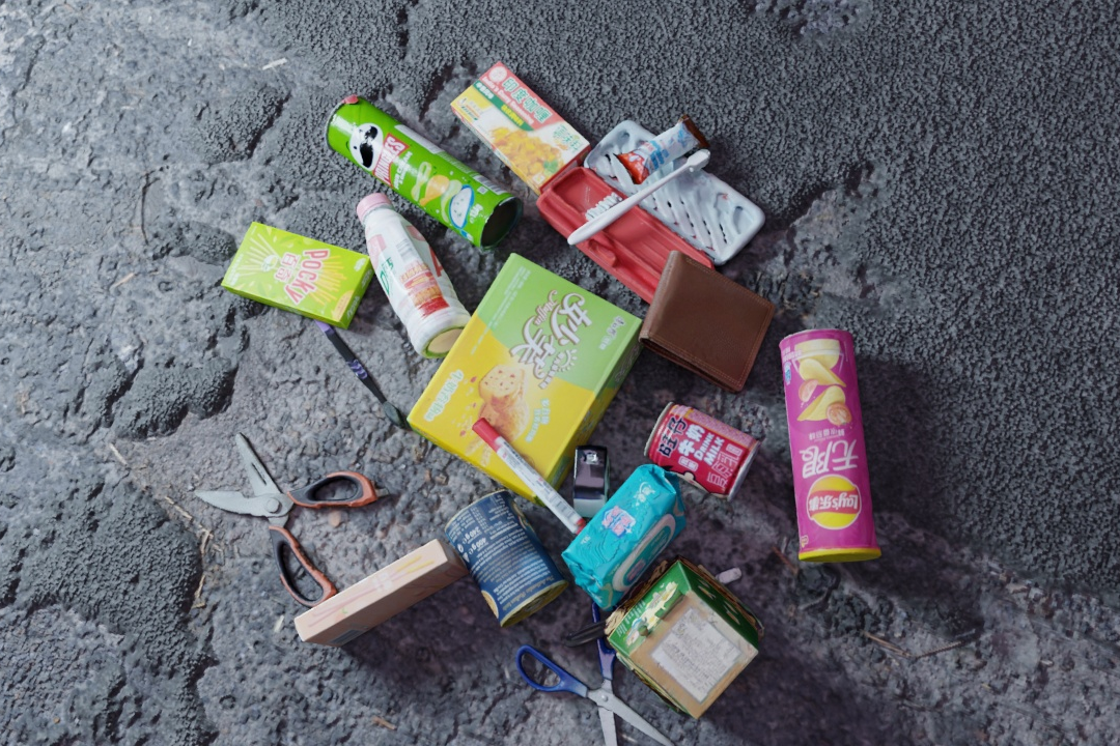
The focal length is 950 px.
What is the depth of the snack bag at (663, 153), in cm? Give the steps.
Edge pixels: (628, 173), (699, 130)
Physical span across the view ≈ 8.7 cm
Span in the image = sqrt((699 - 628)^2 + (173 - 130)^2) = 83 px
Depth = focal length * physical span / span in the image = 950 * 8.7 / 83 = 99.6 cm
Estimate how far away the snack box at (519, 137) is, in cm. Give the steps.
Edge pixels: (475, 82), (566, 171)
Physical span across the view ≈ 14.3 cm
Span in the image = sqrt((566 - 475)^2 + (171 - 82)^2) = 127 px
Depth = focal length * physical span / span in the image = 950 * 14.3 / 127 = 107.0 cm
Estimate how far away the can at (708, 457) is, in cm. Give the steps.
Edge pixels: (652, 428), (746, 474)
Physical span across the view ≈ 10.0 cm
Span in the image = sqrt((746 - 652)^2 + (474 - 428)^2) = 105 px
Depth = focal length * physical span / span in the image = 950 * 10.0 / 105 = 90.5 cm
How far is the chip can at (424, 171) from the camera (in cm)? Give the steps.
Edge pixels: (332, 114), (510, 231)
Physical span across the view ≈ 23.6 cm
Span in the image = sqrt((510 - 332)^2 + (231 - 114)^2) = 213 px
Depth = focal length * physical span / span in the image = 950 * 23.6 / 213 = 105.3 cm
